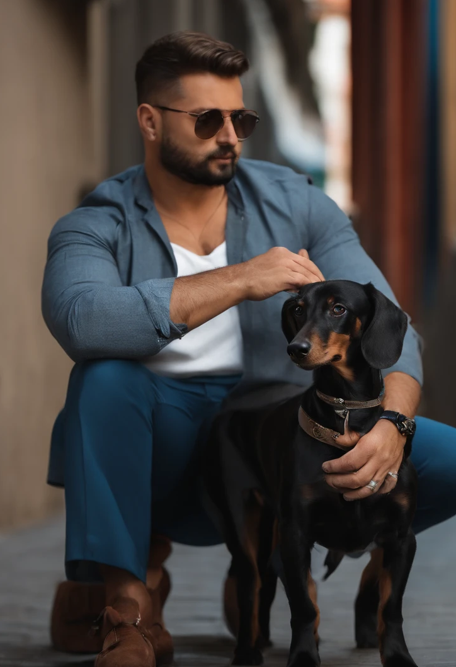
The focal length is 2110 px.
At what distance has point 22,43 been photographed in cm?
1109

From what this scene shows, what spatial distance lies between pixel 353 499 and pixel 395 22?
98.9 feet

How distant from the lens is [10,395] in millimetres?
10661

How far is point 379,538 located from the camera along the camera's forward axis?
168 inches

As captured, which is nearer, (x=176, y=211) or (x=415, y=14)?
(x=176, y=211)

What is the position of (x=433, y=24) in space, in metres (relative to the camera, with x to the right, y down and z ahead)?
(2.84, -4.26, 29.12)

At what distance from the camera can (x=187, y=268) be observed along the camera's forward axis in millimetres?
5465

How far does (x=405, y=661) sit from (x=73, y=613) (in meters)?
1.49

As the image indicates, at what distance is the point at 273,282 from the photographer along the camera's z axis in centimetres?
456

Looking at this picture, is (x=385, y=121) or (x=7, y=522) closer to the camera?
(x=7, y=522)

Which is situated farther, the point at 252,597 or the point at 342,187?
the point at 342,187

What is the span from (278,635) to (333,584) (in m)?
1.92

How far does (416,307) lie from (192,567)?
27.0 m

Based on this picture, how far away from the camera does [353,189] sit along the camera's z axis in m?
41.5

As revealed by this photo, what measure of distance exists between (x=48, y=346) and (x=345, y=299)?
27.2ft

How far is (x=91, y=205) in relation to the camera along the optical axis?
561 cm

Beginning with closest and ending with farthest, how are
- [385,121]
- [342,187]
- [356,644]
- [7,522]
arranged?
[356,644]
[7,522]
[385,121]
[342,187]

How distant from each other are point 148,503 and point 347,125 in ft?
212

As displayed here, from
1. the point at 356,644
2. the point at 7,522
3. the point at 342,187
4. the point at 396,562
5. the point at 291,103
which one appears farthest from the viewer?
the point at 342,187

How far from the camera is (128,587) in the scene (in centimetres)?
460

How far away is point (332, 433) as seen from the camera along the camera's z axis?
4173 millimetres

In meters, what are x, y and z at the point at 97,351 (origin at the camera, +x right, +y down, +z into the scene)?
(-0.29, 0.04, 4.72)

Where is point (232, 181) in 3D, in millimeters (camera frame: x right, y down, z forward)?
(13, -413, 5750)
